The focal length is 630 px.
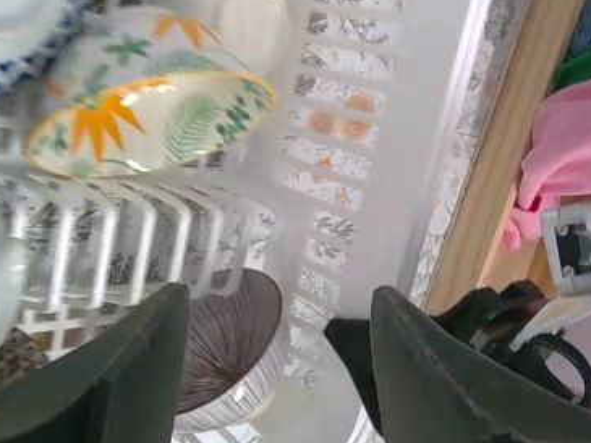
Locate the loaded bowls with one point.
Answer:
(151, 112)

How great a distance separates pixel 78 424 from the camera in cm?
7.1

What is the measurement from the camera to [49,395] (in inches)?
3.14

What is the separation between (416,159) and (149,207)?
130 millimetres

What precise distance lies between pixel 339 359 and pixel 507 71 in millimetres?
413

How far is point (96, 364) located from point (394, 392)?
0.170 ft

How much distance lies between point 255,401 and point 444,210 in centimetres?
36.1

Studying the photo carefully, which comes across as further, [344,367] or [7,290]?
[344,367]

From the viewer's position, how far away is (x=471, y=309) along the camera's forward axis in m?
0.301

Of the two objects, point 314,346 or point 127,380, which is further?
point 314,346

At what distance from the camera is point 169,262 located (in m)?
0.311

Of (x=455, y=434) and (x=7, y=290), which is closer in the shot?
(x=455, y=434)

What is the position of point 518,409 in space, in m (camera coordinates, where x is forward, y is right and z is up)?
(0.074, 0.026, -0.022)

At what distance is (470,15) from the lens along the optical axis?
11.22 inches

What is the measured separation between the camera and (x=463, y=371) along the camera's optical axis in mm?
90

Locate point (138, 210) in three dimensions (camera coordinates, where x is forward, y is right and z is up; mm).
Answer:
(285, -71, 5)

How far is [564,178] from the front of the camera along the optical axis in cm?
61.9

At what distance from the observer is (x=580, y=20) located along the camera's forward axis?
2.048ft
